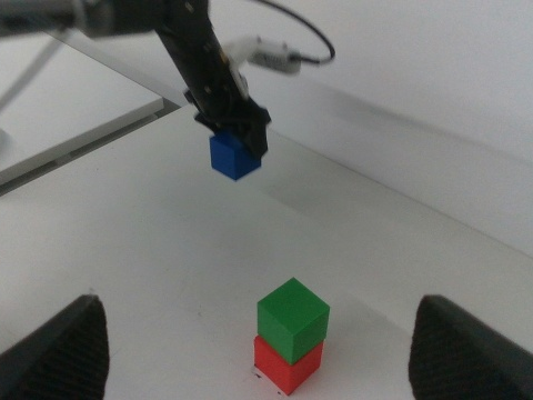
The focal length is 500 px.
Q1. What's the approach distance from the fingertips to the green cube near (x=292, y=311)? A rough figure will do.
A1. 12 in.

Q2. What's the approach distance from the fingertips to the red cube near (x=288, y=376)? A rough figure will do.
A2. 12 in.

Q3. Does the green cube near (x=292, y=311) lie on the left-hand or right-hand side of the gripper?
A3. Right.

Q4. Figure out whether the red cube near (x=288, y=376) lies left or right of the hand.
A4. Right.

